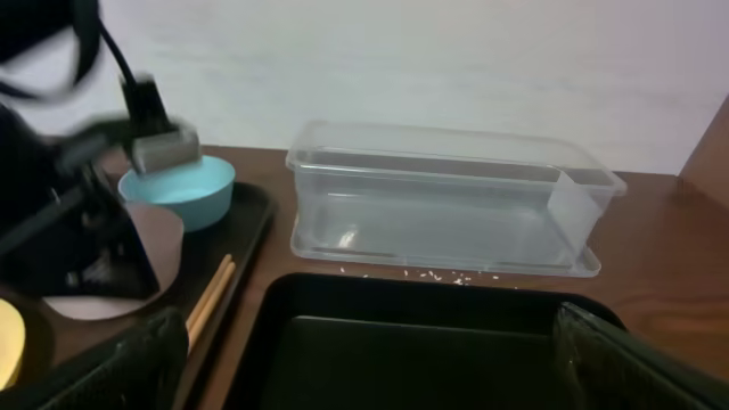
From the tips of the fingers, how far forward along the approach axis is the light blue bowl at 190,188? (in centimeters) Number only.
34.7
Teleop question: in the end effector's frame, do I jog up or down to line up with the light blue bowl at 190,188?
down
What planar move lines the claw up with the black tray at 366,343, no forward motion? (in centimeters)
right by 0.3, down by 15.1
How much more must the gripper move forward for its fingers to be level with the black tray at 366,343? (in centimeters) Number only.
14.9
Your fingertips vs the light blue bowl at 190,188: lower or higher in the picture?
lower
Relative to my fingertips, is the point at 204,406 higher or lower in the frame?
lower
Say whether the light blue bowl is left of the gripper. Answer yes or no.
yes
